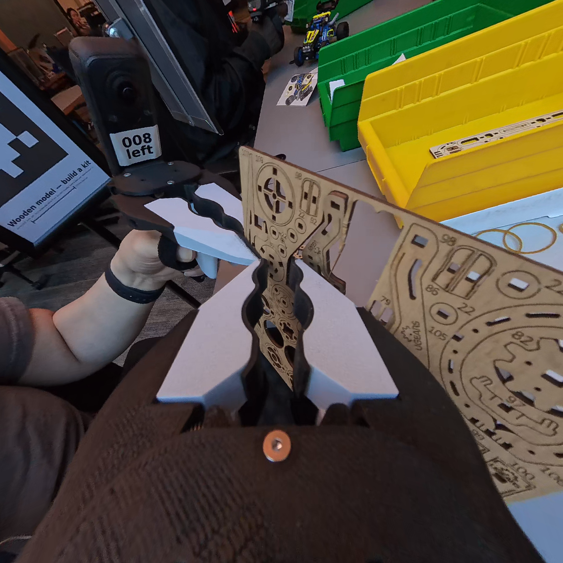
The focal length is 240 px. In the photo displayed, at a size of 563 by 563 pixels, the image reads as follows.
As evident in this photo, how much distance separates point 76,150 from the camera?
1.515 feet

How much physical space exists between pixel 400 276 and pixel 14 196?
637 mm

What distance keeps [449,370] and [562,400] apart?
25 mm

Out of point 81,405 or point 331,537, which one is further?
point 81,405

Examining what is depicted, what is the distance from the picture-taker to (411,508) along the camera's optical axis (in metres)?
0.04

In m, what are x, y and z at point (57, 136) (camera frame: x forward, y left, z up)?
(0.436, 0.412, 0.268)

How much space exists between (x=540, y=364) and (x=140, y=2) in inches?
19.81

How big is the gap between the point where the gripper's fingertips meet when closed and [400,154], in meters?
0.32

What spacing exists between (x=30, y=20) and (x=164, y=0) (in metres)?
5.48

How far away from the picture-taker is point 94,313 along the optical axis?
0.29 metres

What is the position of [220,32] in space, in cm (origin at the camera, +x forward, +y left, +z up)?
(63.3, 16.4, 66.7)

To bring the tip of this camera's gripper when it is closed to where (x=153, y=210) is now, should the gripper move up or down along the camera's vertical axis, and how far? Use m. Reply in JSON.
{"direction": "up", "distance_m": 0.039}

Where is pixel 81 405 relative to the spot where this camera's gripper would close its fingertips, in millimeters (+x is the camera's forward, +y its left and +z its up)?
(183, 284, -191)

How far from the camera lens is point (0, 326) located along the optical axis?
25.9 centimetres

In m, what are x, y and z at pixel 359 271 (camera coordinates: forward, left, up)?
(0.276, -0.091, 0.011)

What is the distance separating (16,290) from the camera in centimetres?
200.5

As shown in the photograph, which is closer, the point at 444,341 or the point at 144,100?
the point at 444,341

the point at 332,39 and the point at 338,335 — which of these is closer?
the point at 338,335

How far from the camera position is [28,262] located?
219.2 centimetres

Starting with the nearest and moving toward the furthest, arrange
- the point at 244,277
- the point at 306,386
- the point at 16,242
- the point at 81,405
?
the point at 306,386 < the point at 244,277 < the point at 81,405 < the point at 16,242

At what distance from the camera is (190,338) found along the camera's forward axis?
8.1cm

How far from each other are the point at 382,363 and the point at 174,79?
0.51 meters

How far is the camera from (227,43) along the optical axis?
653mm

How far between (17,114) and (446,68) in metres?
0.65

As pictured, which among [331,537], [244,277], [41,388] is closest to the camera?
[331,537]

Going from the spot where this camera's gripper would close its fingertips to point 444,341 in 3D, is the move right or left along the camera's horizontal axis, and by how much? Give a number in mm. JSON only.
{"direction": "right", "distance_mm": 56}

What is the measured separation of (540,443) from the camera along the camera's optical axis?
72mm
